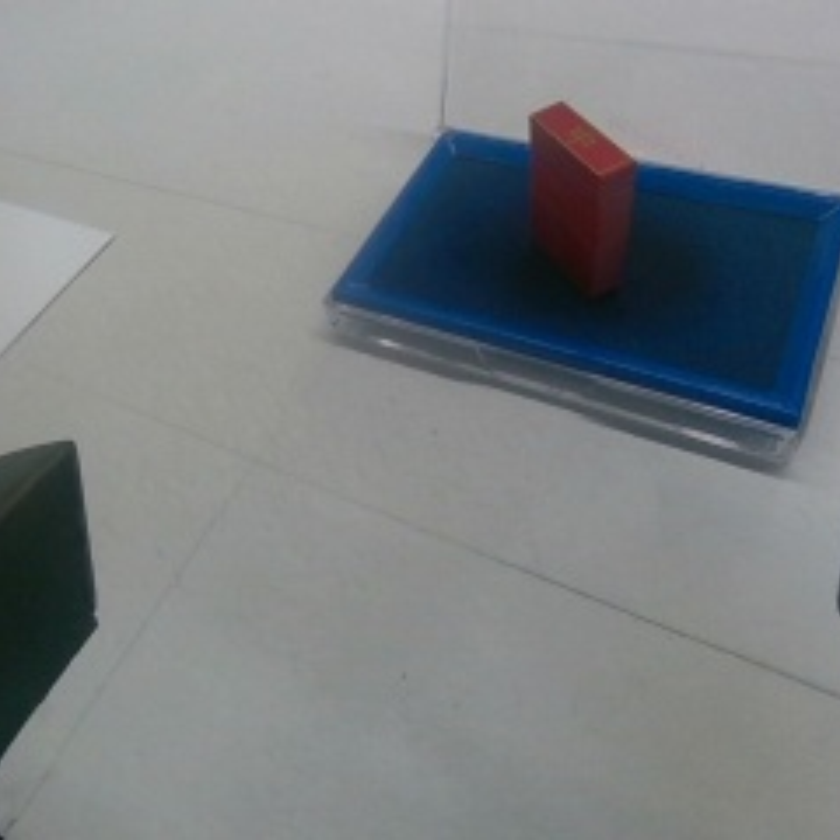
Which way, left or right, should you tell someone standing behind the camera and facing the same way to turn so the box at (x=743, y=92) is straight ahead? Return JSON.
Answer: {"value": "right"}
From the camera's own point of view, is the small red block at (x=582, y=169) toward its left or right? Return JSON.
Answer: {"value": "right"}
